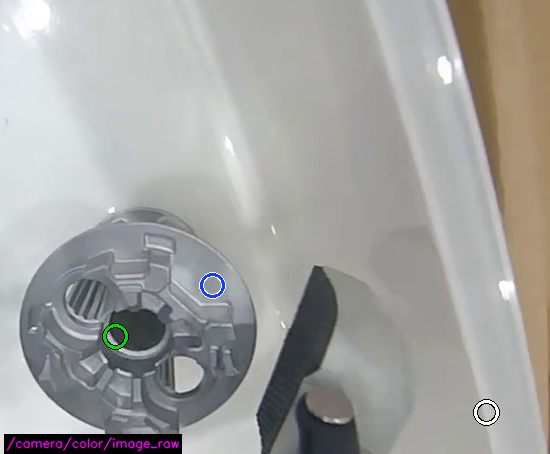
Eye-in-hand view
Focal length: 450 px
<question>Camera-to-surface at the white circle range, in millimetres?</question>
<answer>about 110 millimeters</answer>
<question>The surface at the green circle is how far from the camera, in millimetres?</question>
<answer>about 109 millimeters</answer>
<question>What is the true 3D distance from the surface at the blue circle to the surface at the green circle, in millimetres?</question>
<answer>about 28 millimeters</answer>
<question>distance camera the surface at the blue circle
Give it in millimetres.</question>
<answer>about 114 millimeters</answer>
